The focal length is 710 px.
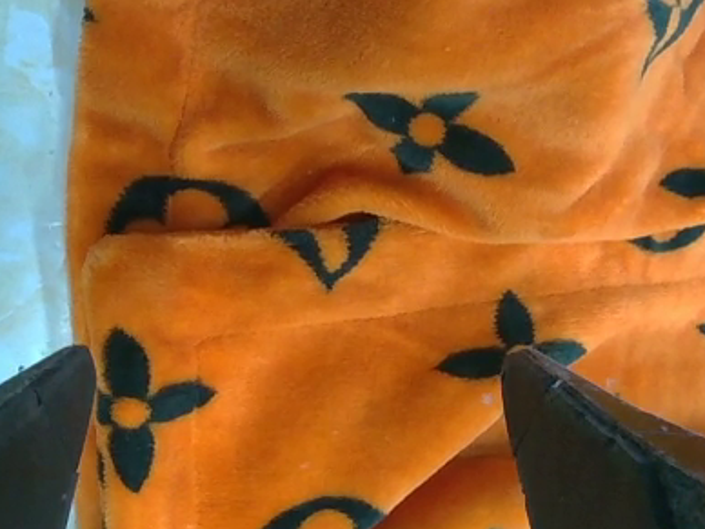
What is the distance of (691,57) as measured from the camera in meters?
0.267

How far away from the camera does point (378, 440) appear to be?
0.809ft

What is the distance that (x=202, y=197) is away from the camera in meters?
0.223

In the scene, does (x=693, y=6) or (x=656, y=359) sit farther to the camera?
(x=656, y=359)

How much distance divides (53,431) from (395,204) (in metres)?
0.143

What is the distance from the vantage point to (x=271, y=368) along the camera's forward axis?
0.775 feet

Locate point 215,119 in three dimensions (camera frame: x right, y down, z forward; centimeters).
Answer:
(-4.2, -4.4, 21.4)

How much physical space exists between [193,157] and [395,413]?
0.111 m

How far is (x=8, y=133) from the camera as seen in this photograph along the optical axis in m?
0.207

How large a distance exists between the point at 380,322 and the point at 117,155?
10.5 centimetres

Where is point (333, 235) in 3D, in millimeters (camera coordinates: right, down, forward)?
(-7, -9, 234)

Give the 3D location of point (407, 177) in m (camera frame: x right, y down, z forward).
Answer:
(0.018, -0.028, 0.236)

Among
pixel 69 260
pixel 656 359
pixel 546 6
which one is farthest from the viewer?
pixel 656 359

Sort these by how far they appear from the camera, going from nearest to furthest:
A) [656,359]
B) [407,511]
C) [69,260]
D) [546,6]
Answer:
[546,6] → [69,260] → [407,511] → [656,359]

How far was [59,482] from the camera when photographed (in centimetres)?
12.5

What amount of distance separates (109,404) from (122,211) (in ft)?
0.195

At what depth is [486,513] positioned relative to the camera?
26.4 centimetres

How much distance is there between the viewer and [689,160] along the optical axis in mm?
278

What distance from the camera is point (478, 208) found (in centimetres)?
24.1

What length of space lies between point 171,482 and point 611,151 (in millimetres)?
176

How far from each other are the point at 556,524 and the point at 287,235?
0.132 metres

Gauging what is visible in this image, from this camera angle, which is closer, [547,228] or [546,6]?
[546,6]
